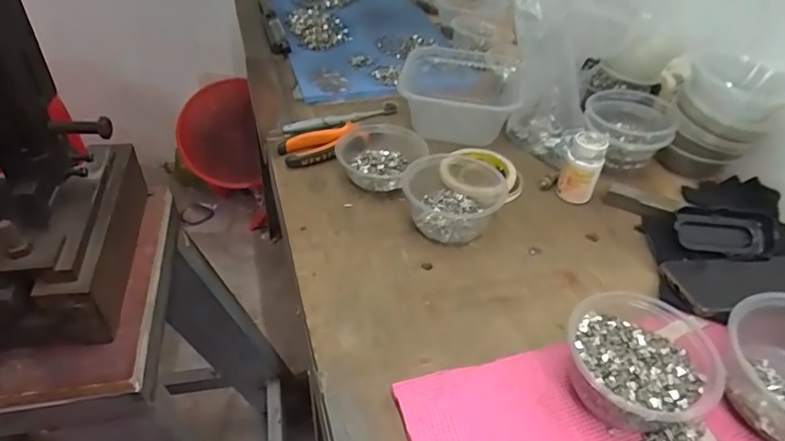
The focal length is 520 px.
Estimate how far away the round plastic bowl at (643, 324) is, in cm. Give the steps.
Edge pixels: (568, 371), (725, 371)
Physical size ≈ 13.0 cm
Size in pixels = 725 − 568 = 157 px
Distance = focal length × physical size / size in pixels = 520 × 13.0 / 157 = 43.1 cm
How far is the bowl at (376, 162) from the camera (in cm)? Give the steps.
Edge pixels: (335, 154), (428, 154)
Physical size ≈ 12.2 cm
Size in pixels = 428 − 335 = 93 px
Distance = focal length × physical size / size in pixels = 520 × 12.2 / 93 = 68.2 cm
